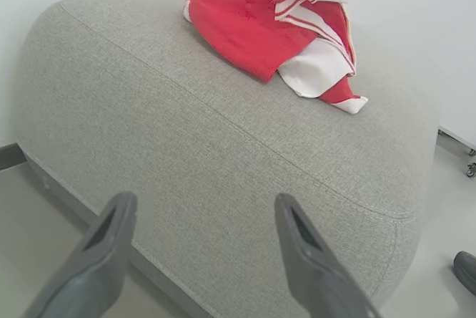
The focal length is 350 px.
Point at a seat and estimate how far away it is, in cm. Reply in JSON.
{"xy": [206, 132], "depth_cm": 37.3}
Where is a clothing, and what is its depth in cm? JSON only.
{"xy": [264, 11], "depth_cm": 40.8}
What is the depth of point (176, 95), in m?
0.384
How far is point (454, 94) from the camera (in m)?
1.429
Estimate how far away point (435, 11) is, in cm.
132.7
